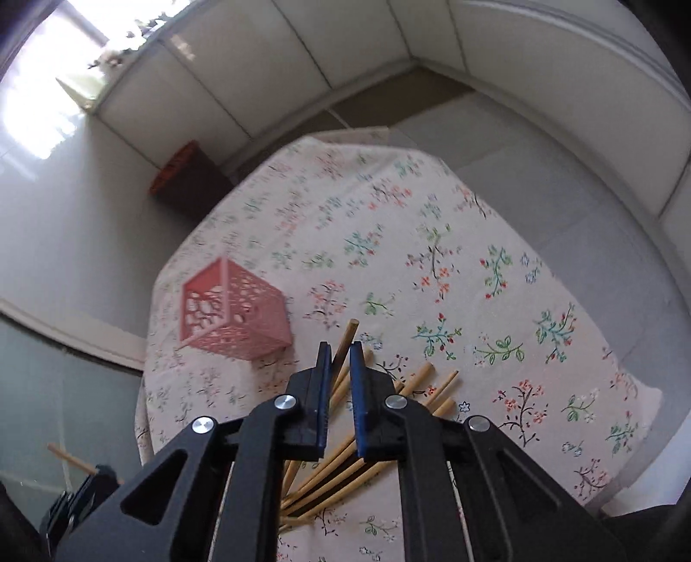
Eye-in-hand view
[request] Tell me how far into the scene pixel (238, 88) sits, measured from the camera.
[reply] 30.1 in
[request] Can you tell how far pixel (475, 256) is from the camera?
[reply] 8.9 in
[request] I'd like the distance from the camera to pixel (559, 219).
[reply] 16.6 in
